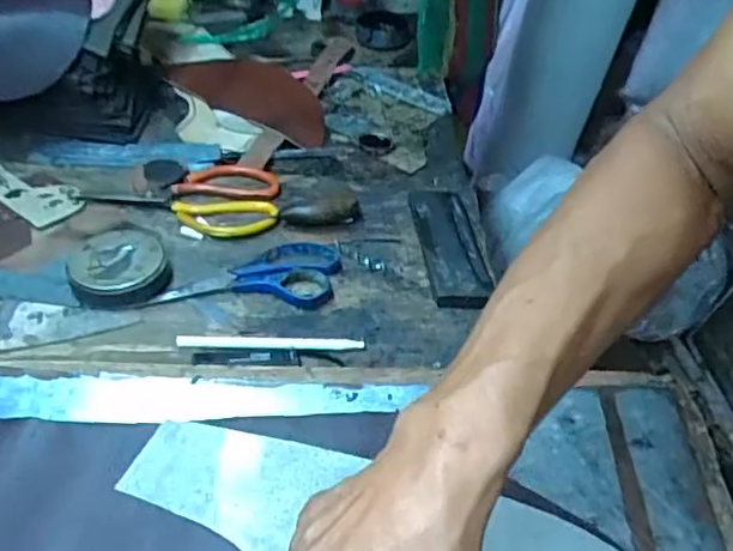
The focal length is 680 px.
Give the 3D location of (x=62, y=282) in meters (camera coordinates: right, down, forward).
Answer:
(-0.248, 0.005, 0.556)

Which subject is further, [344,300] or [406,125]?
[406,125]

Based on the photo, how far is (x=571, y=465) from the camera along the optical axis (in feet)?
1.44

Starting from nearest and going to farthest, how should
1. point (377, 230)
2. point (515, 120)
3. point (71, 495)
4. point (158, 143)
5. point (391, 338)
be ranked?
point (71, 495), point (391, 338), point (377, 230), point (158, 143), point (515, 120)

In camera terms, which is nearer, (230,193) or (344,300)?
(344,300)

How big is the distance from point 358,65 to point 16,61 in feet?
1.36

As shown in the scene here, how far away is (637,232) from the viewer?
1.101 ft

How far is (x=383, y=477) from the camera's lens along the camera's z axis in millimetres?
292

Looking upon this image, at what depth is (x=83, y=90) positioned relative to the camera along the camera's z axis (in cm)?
70.4

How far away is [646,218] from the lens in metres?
0.34

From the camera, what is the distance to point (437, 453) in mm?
285

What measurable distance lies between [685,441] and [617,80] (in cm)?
166.7

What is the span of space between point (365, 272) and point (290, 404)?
0.17 meters

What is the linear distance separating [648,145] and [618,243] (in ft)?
0.20

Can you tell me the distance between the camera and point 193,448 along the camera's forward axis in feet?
1.41

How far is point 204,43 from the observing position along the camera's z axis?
89.7 centimetres

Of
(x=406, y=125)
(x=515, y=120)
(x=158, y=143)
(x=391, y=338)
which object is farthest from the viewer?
(x=515, y=120)

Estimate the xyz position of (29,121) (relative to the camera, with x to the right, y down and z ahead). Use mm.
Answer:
(-358, -163, 721)

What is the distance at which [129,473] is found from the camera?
41.9 centimetres

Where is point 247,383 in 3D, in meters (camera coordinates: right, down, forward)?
(-0.084, 0.076, 0.477)

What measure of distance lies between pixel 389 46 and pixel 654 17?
1.14 metres

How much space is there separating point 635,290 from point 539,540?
0.16 metres

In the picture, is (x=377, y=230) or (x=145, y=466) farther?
(x=377, y=230)
